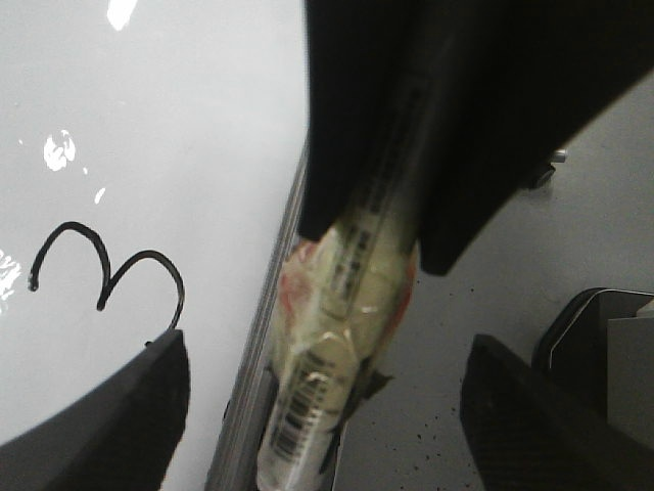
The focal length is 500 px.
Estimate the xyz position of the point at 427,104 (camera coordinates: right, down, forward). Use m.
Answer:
(0.014, -0.017, 0.072)

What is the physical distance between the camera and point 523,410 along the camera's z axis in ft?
0.29

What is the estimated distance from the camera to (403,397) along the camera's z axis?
102.6 cm

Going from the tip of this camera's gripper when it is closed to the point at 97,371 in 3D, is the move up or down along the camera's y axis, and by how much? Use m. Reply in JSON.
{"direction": "down", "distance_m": 0.028}

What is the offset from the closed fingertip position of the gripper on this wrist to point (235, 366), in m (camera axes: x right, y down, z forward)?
(-0.045, 0.037, 0.134)

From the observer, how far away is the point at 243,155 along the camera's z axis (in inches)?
10.49

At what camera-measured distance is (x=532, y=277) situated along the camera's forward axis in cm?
106.5

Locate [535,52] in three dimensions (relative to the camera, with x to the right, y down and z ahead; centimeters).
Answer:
(2.4, -2.0, 5.9)

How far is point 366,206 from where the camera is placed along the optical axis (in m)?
0.08

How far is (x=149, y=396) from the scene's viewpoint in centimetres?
9.3

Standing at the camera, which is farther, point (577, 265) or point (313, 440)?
point (577, 265)

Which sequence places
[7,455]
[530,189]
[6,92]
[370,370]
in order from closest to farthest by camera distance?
[7,455]
[370,370]
[6,92]
[530,189]

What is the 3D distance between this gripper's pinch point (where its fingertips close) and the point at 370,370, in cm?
2.4

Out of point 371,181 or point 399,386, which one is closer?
point 371,181

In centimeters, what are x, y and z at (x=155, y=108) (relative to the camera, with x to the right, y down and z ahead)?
(-8.1, -5.5, 23.9)

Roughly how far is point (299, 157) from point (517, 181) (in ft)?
0.75

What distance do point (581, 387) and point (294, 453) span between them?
869 mm

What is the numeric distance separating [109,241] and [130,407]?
0.493ft

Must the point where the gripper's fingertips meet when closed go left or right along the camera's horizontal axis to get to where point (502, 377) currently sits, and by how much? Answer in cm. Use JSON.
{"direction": "right", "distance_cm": 3.4}

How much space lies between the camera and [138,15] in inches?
9.35

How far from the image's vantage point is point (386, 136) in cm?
7.5

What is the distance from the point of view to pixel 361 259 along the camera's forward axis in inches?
3.31

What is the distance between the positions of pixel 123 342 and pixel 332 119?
18.7 centimetres

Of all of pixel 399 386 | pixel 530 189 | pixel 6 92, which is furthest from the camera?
pixel 530 189

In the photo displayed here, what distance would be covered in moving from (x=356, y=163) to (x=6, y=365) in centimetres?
18.4

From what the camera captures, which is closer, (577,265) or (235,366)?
(235,366)
